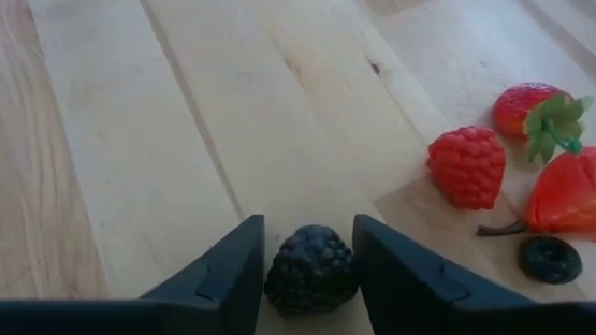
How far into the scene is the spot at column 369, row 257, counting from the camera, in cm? Approximately 9.1 centimeters
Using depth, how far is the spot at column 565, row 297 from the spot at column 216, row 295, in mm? Approximately 114 millimeters
